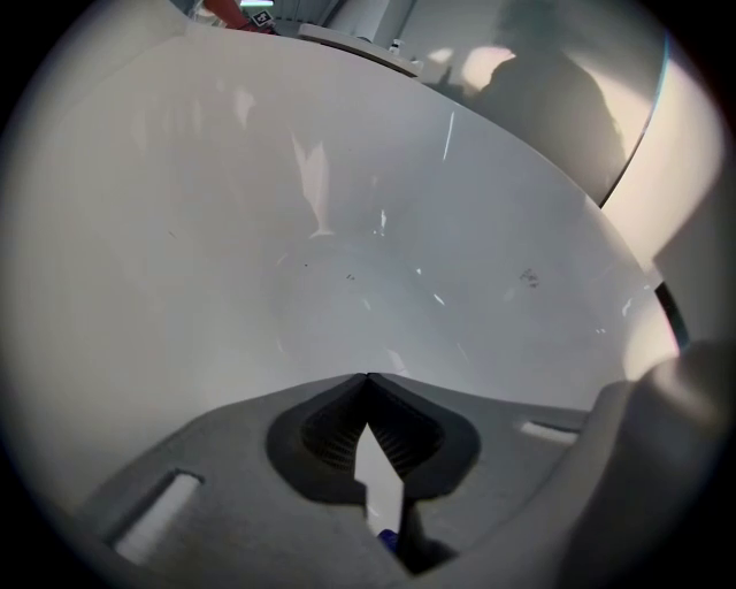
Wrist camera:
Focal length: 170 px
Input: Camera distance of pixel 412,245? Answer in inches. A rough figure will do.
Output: 19 inches
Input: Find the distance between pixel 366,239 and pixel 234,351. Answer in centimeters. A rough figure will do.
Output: 43 centimeters
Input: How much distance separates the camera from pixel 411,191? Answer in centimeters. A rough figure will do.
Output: 45 centimeters
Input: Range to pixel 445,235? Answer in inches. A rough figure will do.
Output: 17 inches
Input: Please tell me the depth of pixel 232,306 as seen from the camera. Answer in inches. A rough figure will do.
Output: 11 inches
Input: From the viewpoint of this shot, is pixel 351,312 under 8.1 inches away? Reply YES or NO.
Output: NO
